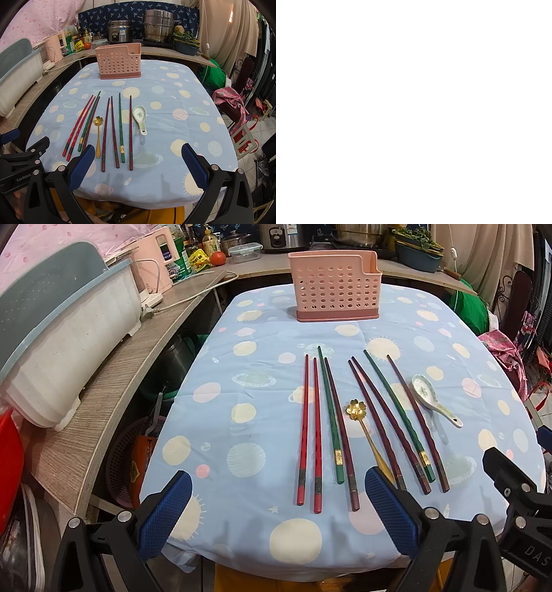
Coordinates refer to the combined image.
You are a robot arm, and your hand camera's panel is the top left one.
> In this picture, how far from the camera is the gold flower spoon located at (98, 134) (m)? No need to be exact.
Maybe 0.26 m.
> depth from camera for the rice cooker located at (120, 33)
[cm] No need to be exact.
About 75 cm.
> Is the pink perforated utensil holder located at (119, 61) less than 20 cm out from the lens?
no
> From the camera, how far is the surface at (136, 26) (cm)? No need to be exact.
Close to 91 cm.
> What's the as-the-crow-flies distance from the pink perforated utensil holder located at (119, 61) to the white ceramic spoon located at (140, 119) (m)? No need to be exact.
About 0.26 m.
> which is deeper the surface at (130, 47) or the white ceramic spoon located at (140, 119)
The more distant is the surface at (130, 47).
